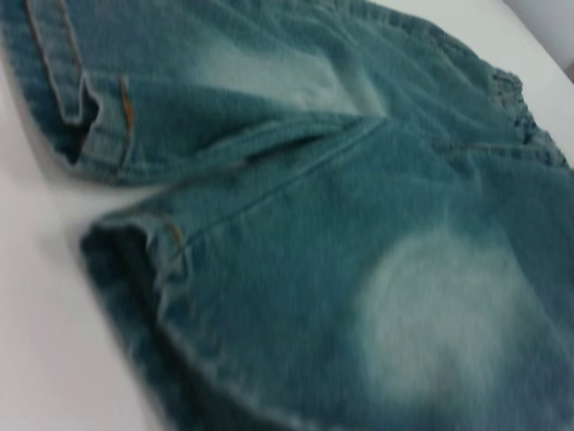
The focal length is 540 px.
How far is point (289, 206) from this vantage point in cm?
27.0

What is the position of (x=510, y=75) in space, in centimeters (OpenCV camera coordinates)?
(23.8, -14.8, 57.2)

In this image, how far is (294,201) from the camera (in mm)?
274

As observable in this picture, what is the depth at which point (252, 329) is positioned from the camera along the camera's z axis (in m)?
0.223

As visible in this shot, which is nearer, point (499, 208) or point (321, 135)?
point (321, 135)

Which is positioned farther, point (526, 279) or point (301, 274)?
point (526, 279)

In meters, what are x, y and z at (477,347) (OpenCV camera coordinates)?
(0.108, 0.071, 0.304)

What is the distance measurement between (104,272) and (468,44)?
571mm

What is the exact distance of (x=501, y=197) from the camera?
1.381 feet

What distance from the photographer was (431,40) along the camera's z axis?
0.524 metres

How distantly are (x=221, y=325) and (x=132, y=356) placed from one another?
35mm

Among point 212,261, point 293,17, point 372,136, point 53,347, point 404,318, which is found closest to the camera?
point 53,347

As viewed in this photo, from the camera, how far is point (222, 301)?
222 mm

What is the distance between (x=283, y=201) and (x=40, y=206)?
0.360ft

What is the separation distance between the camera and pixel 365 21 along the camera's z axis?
1.541ft

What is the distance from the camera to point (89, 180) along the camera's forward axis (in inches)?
9.01

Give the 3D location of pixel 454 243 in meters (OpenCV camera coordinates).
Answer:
(0.110, 0.016, 0.350)

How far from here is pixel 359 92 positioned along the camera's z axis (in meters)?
0.398

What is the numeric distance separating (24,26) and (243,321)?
0.561 ft

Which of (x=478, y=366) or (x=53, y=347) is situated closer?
(x=53, y=347)

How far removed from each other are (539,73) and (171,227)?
0.700m

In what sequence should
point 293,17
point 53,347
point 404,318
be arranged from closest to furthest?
1. point 53,347
2. point 404,318
3. point 293,17
